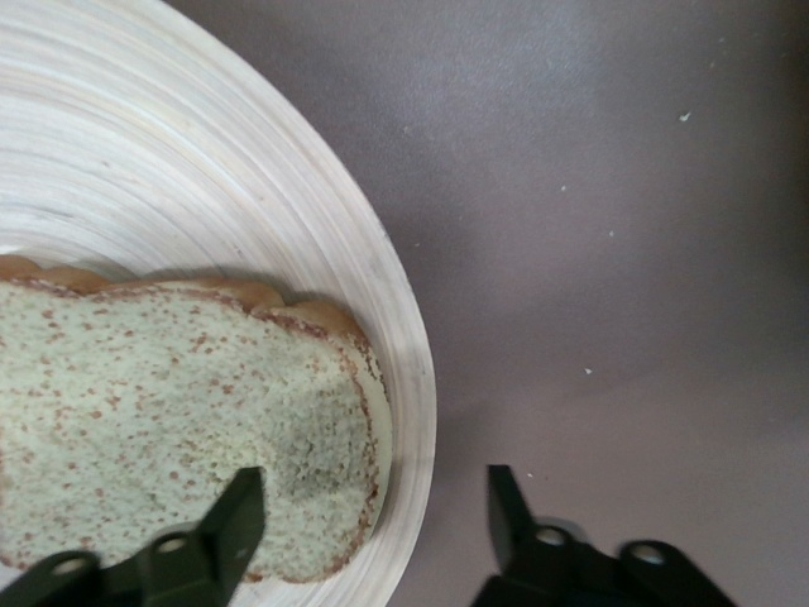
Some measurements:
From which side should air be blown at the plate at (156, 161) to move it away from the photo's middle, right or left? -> right
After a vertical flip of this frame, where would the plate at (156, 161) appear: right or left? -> left
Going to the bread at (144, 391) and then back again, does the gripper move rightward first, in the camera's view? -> no
